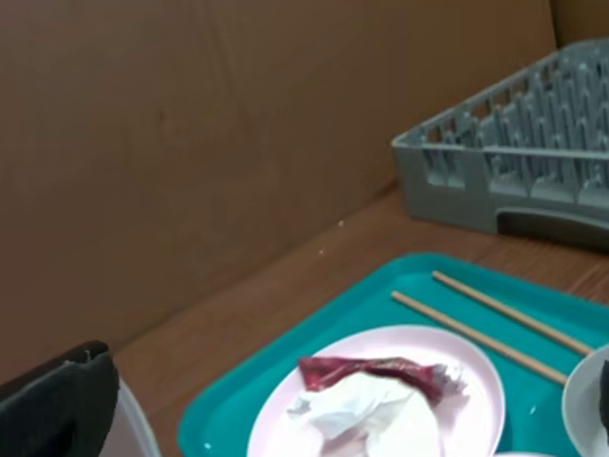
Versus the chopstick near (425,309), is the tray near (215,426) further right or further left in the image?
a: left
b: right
a
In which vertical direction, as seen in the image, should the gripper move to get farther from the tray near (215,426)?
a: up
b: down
a
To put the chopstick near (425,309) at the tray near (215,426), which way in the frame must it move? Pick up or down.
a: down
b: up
a
